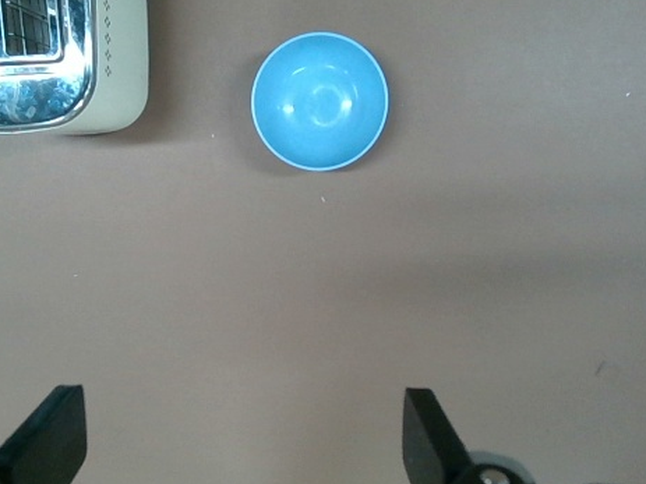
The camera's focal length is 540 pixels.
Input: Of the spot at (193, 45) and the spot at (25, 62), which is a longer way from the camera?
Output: the spot at (193, 45)
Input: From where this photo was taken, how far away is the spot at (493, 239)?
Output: approximately 61.5cm
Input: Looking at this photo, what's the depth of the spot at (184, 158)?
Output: approximately 58.4cm
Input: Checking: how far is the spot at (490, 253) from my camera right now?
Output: approximately 61.7cm
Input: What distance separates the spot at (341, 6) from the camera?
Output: approximately 56.6cm
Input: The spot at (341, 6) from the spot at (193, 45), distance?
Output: approximately 16.4cm
